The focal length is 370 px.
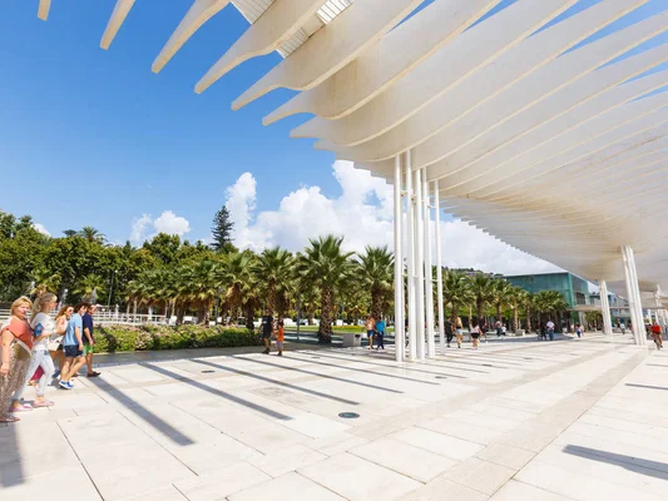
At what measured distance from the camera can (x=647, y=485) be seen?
3.17 m

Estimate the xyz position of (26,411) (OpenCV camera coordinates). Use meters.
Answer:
(-4.34, 2.28, 5.27)

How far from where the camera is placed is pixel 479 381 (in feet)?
27.4

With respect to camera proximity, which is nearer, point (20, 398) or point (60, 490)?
point (60, 490)

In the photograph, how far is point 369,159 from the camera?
1373 centimetres

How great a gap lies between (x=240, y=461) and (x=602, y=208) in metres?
22.4

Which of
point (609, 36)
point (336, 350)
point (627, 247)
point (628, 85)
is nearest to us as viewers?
point (609, 36)

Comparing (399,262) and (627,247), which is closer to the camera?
(399,262)

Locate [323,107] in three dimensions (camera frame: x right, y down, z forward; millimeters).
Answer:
(-278, -4105, 10476)

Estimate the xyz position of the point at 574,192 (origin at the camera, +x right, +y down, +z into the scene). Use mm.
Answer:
(11496, -2782, 17246)

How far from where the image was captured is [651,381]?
8849 millimetres

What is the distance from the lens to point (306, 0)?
676 cm

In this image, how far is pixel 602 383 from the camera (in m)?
8.44

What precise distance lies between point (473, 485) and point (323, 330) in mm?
18927

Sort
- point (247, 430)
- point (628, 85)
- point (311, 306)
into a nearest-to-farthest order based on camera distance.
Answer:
point (247, 430)
point (628, 85)
point (311, 306)

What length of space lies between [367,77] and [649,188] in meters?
15.9

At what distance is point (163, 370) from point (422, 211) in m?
10.2

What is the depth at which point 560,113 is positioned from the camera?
1035 centimetres

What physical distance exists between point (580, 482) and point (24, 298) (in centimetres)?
668

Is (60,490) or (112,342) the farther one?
(112,342)

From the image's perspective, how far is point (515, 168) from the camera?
1449 cm

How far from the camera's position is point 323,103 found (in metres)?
10.5

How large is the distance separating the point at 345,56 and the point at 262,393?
7011mm
